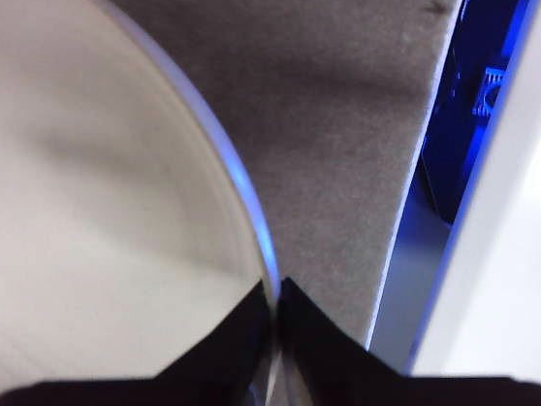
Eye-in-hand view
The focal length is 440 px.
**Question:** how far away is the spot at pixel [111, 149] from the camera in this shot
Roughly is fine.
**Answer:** 14 cm

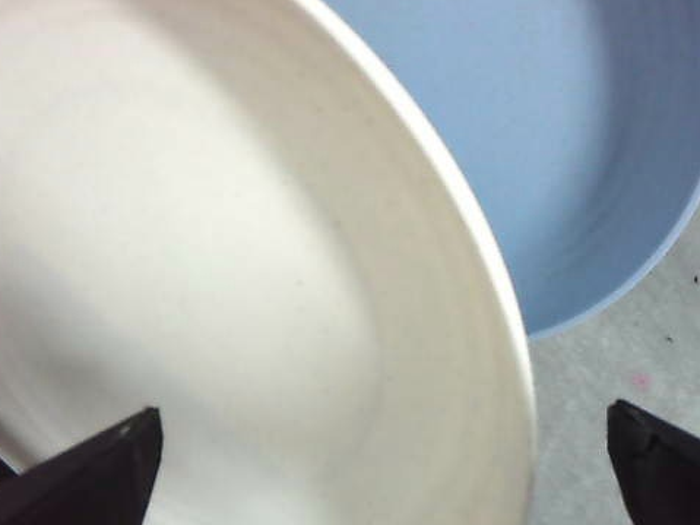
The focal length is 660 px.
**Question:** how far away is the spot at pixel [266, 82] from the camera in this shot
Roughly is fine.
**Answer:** 14 cm

